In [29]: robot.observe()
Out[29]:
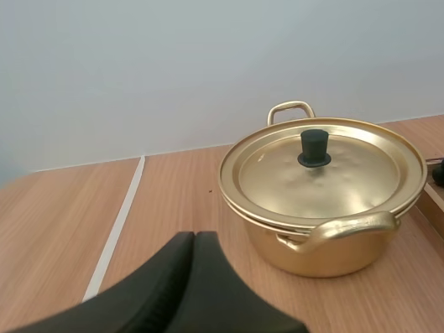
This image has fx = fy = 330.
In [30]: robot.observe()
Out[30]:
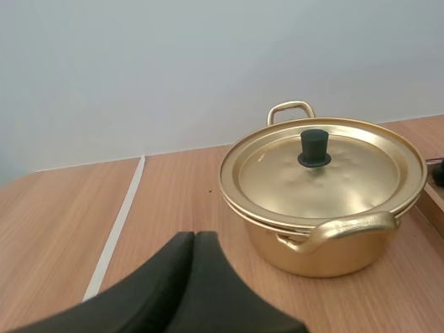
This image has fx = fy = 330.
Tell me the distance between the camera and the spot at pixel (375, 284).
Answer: 24.9 cm
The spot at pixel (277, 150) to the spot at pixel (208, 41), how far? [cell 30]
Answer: 19.6 cm
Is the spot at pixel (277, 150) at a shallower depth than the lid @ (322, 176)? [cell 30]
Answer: no
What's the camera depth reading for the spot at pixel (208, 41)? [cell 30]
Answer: 42.4 cm
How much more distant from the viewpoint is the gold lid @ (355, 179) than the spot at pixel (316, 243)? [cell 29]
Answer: 5.1 cm
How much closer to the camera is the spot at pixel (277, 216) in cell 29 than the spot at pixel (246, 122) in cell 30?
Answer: 25.4 cm
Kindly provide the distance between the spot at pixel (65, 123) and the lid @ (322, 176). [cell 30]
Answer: 39.2 cm
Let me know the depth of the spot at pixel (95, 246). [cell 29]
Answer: 34.6 cm
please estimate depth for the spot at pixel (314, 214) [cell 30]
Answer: 22.9 cm
